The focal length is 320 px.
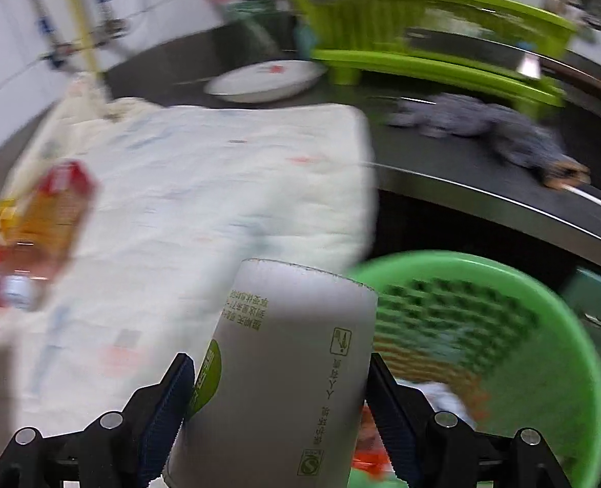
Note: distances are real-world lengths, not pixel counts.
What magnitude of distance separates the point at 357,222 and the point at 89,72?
542 mm

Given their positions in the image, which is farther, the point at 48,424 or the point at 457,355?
the point at 457,355

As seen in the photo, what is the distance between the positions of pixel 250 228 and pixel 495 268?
21.1 cm

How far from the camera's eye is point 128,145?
41.2cm

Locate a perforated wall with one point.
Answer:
(533,340)

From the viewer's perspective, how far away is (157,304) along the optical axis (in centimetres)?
20.4

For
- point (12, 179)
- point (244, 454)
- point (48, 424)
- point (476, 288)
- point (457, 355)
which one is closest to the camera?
point (244, 454)

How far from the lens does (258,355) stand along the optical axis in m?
0.09

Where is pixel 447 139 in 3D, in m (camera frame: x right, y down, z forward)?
(0.167, -0.122, 0.318)

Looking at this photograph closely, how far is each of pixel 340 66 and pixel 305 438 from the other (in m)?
0.50

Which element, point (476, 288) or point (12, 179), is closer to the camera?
point (476, 288)

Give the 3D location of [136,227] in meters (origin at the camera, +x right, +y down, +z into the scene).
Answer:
(-0.150, -0.019, 0.264)

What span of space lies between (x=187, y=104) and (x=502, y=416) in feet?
2.22

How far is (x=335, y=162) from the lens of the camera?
294 millimetres

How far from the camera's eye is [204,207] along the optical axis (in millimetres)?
264

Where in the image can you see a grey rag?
(482, 128)

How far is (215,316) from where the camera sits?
0.23m

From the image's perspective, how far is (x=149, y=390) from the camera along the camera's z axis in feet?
0.26

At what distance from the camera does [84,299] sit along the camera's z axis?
0.700 ft
